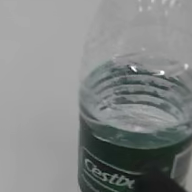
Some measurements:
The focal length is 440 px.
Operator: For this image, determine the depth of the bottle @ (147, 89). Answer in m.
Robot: 0.194
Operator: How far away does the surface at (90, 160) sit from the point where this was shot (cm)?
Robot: 22.0
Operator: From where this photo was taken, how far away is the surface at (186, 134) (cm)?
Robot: 20.7
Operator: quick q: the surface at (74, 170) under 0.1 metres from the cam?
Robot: no
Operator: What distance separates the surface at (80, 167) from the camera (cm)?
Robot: 23.7
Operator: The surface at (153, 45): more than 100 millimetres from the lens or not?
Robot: yes
